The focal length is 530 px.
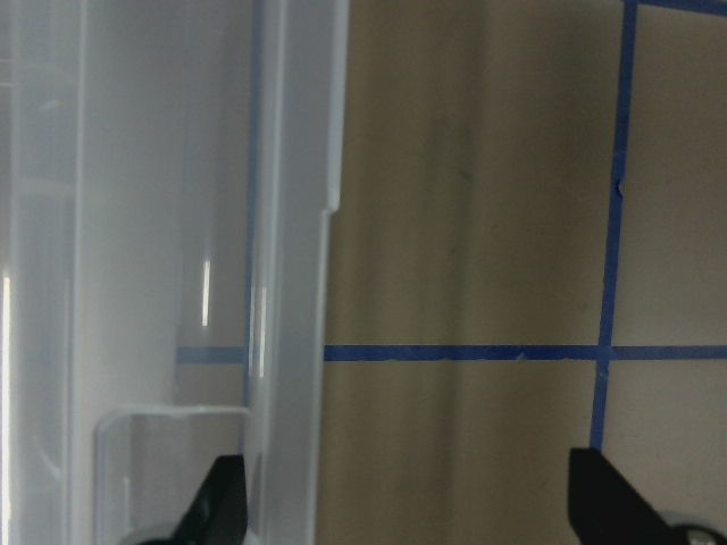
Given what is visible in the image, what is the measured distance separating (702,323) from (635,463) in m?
0.111

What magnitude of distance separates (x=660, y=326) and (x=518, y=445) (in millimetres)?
131

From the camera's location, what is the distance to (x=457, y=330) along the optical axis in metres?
0.343

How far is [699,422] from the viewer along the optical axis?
383 mm

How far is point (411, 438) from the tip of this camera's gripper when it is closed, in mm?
192

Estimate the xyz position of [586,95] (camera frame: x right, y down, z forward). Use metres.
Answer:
(0.143, -0.115, 0.343)

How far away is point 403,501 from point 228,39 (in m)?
0.304

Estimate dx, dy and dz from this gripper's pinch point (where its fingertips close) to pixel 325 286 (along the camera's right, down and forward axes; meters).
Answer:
(-0.036, -0.049, 0.163)

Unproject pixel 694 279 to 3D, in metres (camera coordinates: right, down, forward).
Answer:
(0.231, 0.005, 0.371)

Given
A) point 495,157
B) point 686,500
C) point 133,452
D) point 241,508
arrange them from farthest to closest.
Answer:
point 686,500 → point 495,157 → point 133,452 → point 241,508

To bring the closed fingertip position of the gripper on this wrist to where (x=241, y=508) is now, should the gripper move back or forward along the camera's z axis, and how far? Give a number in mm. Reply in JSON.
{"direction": "back", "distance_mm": 22}

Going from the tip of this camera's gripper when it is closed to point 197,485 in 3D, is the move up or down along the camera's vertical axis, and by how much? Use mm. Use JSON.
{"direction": "down", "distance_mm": 69}

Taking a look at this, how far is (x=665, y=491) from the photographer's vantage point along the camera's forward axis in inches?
15.11

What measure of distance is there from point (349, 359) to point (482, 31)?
0.220 metres

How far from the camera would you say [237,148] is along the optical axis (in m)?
0.304

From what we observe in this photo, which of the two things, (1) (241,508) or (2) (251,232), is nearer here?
(1) (241,508)

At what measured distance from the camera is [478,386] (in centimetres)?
34.9

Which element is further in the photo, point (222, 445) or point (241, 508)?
point (222, 445)

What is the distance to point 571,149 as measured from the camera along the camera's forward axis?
345 millimetres

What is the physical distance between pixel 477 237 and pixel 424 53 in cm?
11.8

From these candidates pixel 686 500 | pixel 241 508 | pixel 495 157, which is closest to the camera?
pixel 241 508

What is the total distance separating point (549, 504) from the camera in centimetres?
36.8

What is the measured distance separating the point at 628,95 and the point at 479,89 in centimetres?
10.4

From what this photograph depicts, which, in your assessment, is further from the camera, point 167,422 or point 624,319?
point 624,319

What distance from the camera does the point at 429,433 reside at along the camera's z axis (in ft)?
1.135

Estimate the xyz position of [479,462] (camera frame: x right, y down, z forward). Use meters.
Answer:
(0.077, 0.128, 0.355)

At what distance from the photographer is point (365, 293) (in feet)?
1.079
